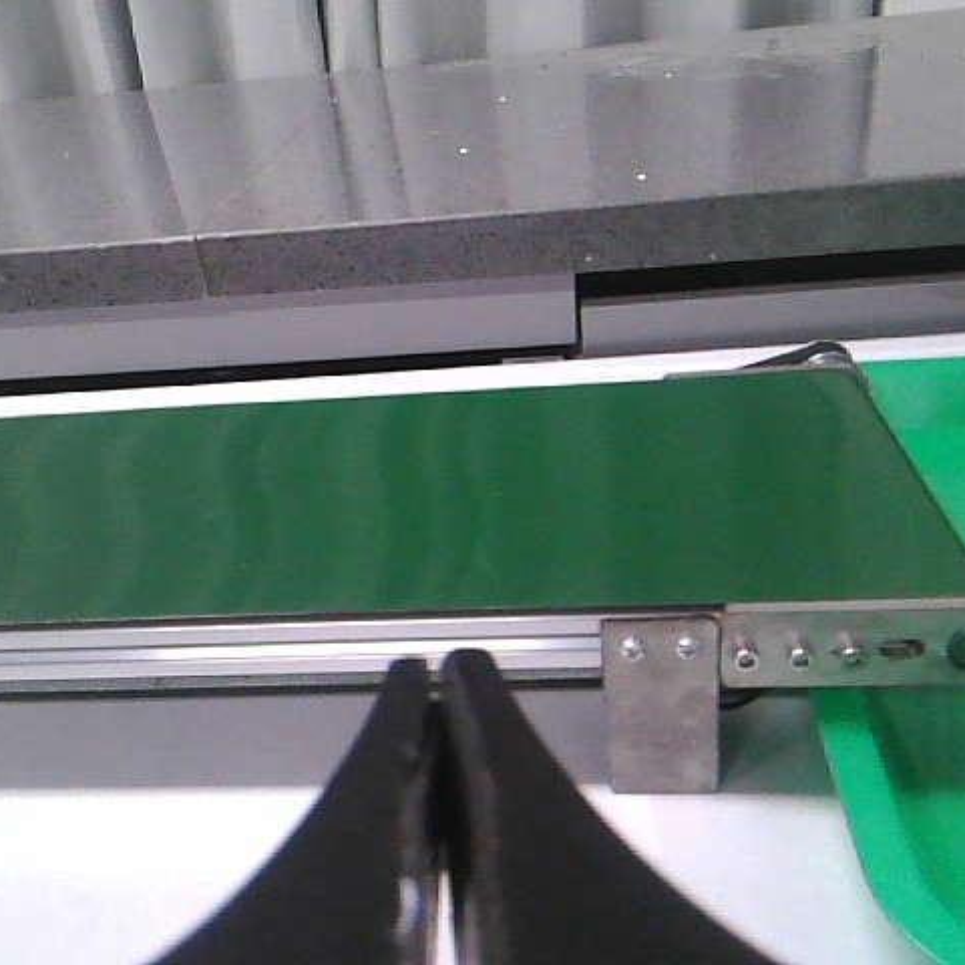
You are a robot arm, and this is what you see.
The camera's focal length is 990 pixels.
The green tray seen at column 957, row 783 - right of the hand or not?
yep

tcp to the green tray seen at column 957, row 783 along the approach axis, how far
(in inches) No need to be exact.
roughly 6 inches

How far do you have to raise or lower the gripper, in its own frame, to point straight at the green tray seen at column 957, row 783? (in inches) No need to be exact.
5 inches down

